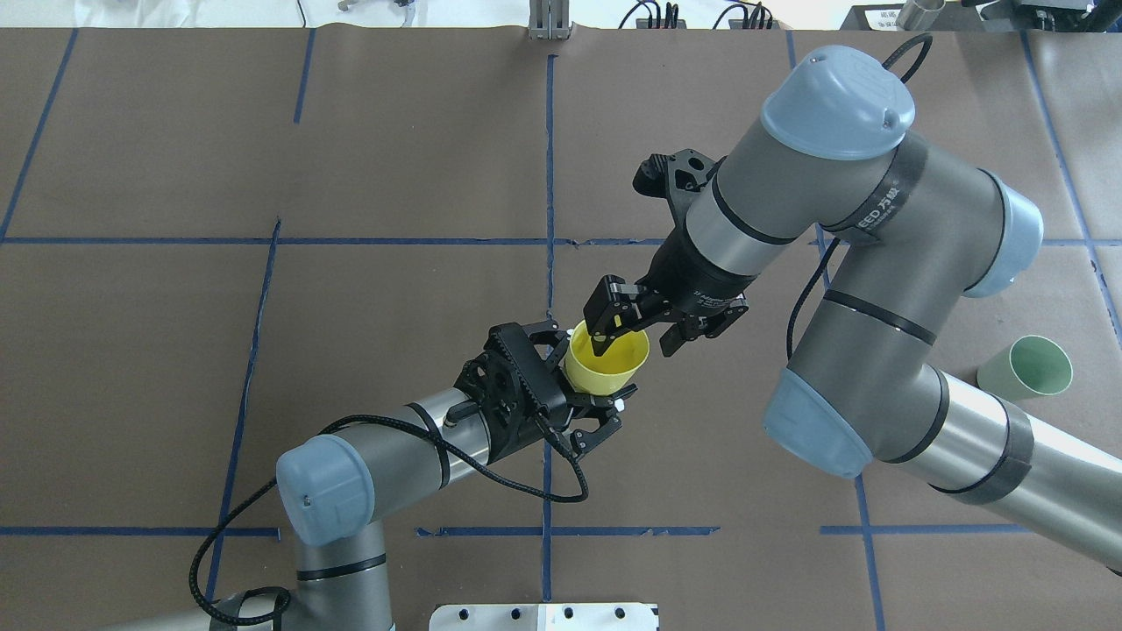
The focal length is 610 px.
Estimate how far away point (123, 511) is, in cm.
75.9
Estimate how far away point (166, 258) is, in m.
0.885
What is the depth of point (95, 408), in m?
0.802
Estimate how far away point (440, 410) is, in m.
0.494
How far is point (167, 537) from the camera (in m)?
0.744
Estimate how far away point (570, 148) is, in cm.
95.5
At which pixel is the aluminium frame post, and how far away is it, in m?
(548, 19), 0.990 m
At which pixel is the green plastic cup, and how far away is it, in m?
(1035, 365), 0.801 m
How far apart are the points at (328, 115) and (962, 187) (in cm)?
89.4
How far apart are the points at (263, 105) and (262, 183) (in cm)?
14.4
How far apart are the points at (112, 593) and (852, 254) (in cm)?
87.8
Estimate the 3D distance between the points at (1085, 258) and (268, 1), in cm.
147.6
